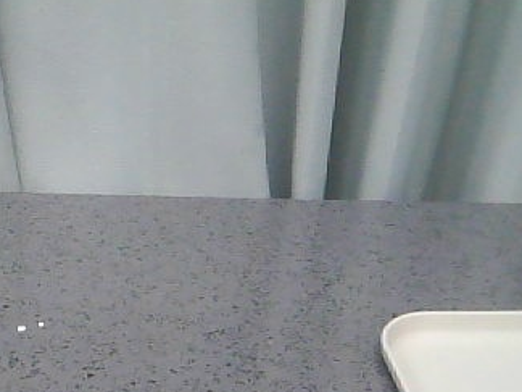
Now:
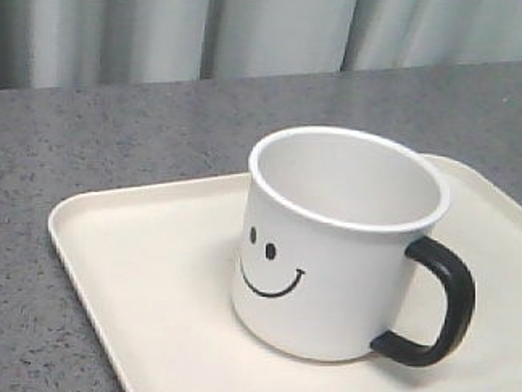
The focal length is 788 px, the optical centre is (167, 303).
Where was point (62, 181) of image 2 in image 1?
[392, 296]
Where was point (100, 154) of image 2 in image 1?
[433, 271]
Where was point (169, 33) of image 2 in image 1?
[517, 152]
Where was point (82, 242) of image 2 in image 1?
[415, 363]
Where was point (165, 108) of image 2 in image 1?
[505, 230]
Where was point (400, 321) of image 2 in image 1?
out of view
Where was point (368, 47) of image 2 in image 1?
out of view
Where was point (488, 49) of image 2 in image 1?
out of view
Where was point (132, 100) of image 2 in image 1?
[468, 219]
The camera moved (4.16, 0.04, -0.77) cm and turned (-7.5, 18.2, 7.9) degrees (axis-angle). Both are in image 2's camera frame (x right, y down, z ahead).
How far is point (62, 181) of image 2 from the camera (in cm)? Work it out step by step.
In image 1: (392, 296)
Lens distortion: small
Corrected for the turn = (392, 296) rotated by (7.5, -18.2, -7.9) degrees = (127, 181)
Shift in x = 127 - 62 = 65 px
Pixels from centre = 127 - 167 = -40 px
Depth = (focal length * move right - pixels from centre * move ahead) / shift = (788 * 4.16 - (-40) * (-0.77)) / 65 = (3278.08 - 30.8) / 65 = 3247.28 / 65 = 50.0 cm
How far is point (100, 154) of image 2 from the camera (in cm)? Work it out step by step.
In image 1: (433, 271)
Lens distortion: small
Corrected for the turn = (433, 271) rotated by (7.5, -18.2, -7.9) degrees = (162, 152)
Shift in x = 162 - 100 = 62 px
Pixels from centre = 162 - 167 = -5 px
Depth = (focal length * move right - pixels from centre * move ahead) / shift = (788 * 4.16 - (-5) * (-0.77)) / 62 = (3278.08 - 3.85) / 62 = 3274.23 / 62 = 52.8 cm
